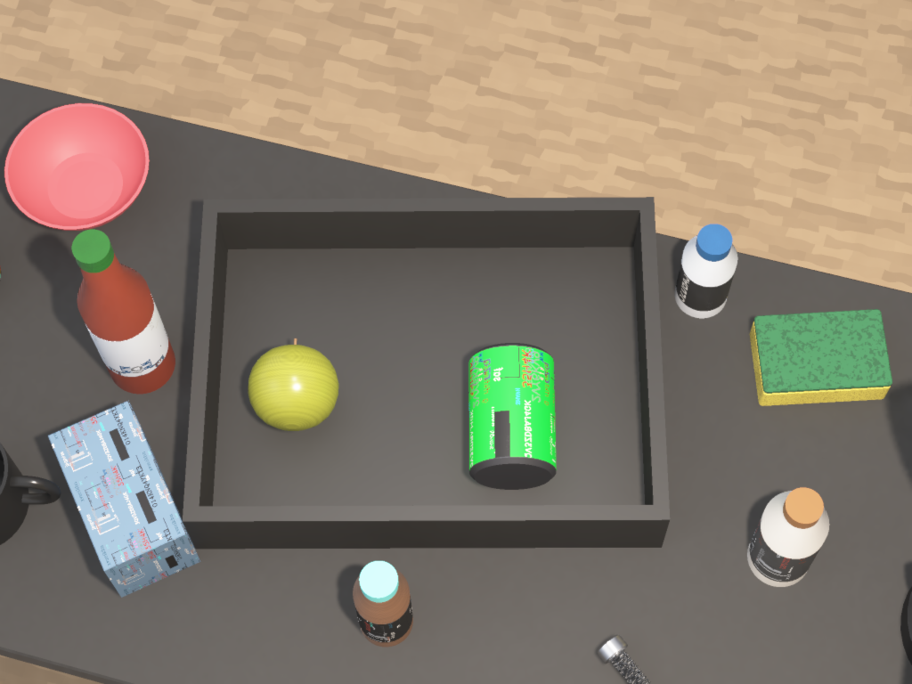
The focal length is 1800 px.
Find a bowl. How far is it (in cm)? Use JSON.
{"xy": [77, 166], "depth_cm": 169.7}
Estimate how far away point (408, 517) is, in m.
1.477
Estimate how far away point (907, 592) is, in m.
1.516
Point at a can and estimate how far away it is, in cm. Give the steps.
Pixel: (512, 417)
Edge pixels: (513, 343), (513, 489)
Size in pixels = 489 - 343 = 146 px
Physical size ~ 12.6 cm
Depth = focal length * physical size / size in pixels = 1800 * 12.6 / 146 = 155.3 cm
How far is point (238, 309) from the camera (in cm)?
163.5
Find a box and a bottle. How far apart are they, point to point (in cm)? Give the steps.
Box: at (124, 499), depth ~ 148.3 cm
Bottle: at (121, 317), depth ~ 147.2 cm
Difference in the image plane ~ 15.0 cm
Depth difference = 148.3 - 147.2 = 1.1 cm
Straight-line distance = sqrt(difference in the image plane**2 + depth difference**2) = sqrt(15.0**2 + 1.1**2) = 15.0 cm
